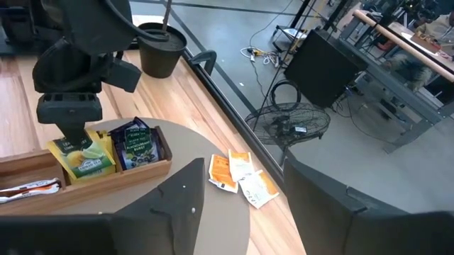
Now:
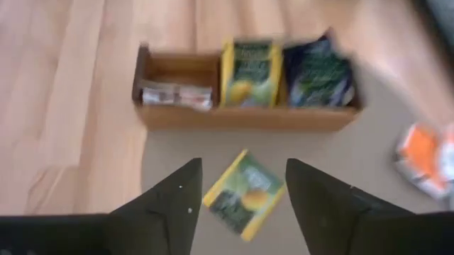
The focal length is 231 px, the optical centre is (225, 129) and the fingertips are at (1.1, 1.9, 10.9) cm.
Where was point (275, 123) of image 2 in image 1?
[119, 183]
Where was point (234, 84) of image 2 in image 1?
[75, 166]
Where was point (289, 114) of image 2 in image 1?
[128, 172]
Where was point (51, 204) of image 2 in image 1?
out of view
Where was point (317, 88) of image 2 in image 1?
[140, 151]
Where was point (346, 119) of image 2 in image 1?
[168, 164]
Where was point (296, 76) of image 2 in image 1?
[123, 147]
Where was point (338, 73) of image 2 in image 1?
[151, 137]
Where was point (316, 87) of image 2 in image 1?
[138, 150]
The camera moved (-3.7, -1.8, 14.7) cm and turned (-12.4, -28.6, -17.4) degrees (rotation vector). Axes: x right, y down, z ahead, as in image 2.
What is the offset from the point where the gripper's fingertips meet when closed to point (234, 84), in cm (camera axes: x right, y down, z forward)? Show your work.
Same point in image 1: (75, 166)
Lens distortion: small
Without the rotation = (75, 166) rotated by (12.4, 28.6, 17.4) degrees = (209, 90)
Parallax in x = 209 - 234 = -25 px
Pixels from centre = 209 - 225 = -16 px
Depth = (focal length · move right - pixels from centre · move ahead) / parallax = (231 · (-3.7) - (-16) · 14.7) / (-25) = (-854.7 - (-235.2)) / (-25) = -619.5 / (-25) = 24.8 cm
Right of the camera = (x - centre x) · depth / focal length = (234 - 225) · 24.8 / 231 = 1.0 cm
Down from the camera = (y - centre y) · depth / focal length = (84 - 129) · 24.8 / 231 = -4.8 cm
Offset = (right, down, depth) - fingertips = (1.0, -4.8, 24.8) - (1.1, 1.9, 10.9) = (-0.1, -6.7, 13.9) cm
Between the fingers? no
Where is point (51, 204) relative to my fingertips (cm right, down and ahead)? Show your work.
Same point in image 1: out of view, so can't triangulate
Depth ≈ 23.9 cm
Right of the camera ≈ -18.2 cm
Down from the camera ≈ 7.9 cm
Offset = (right, down, depth) - fingertips = (-18.2, 7.9, 23.9) - (1.1, 1.9, 10.9) = (-19.3, 6.0, 13.0) cm
Between the fingers? no
